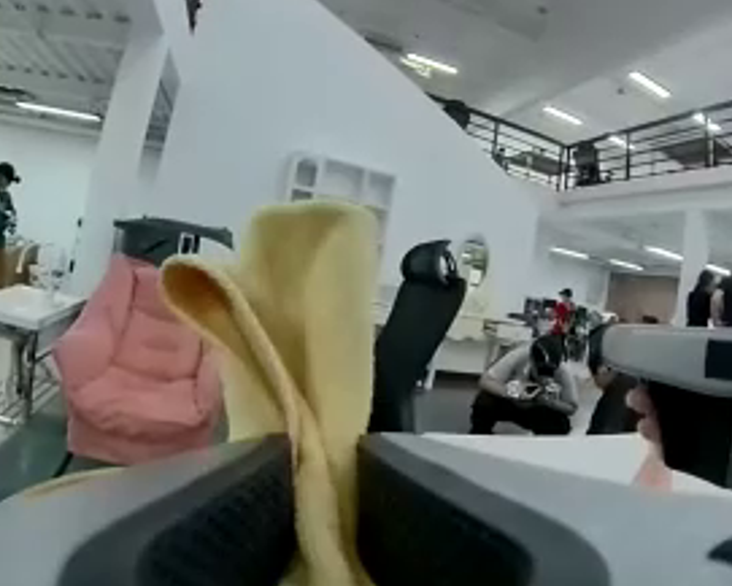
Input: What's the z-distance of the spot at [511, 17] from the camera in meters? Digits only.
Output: 6.28
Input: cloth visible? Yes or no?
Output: Yes.
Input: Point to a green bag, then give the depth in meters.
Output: No green bag in this image.
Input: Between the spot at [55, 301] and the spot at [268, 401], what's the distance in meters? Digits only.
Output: 2.45
